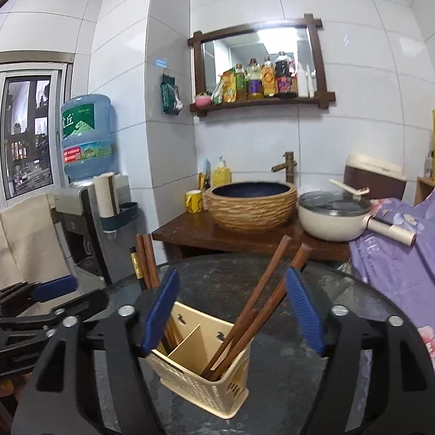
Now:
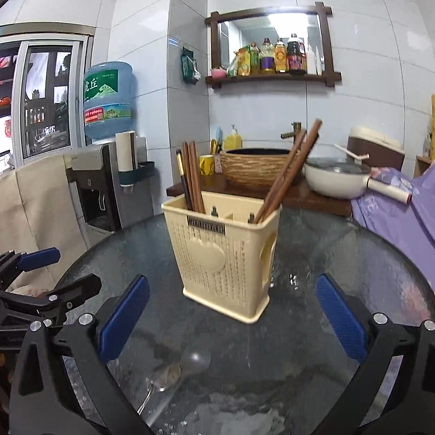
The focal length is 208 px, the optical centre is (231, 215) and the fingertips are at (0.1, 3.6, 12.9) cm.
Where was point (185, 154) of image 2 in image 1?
[140, 248]
